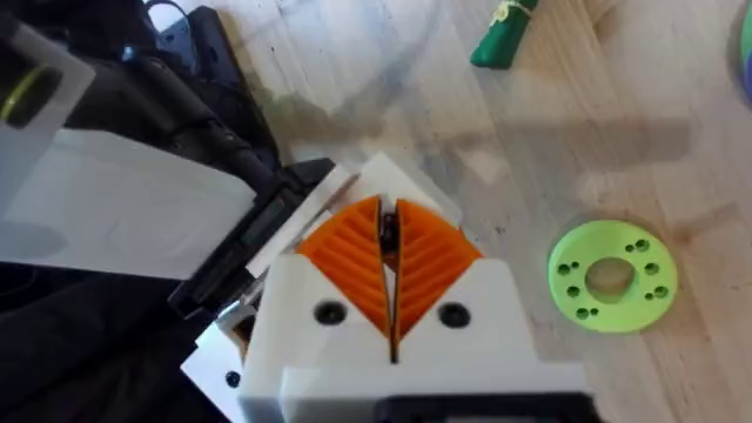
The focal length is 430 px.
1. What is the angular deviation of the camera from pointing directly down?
21 degrees.
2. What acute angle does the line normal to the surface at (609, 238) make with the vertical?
4 degrees.
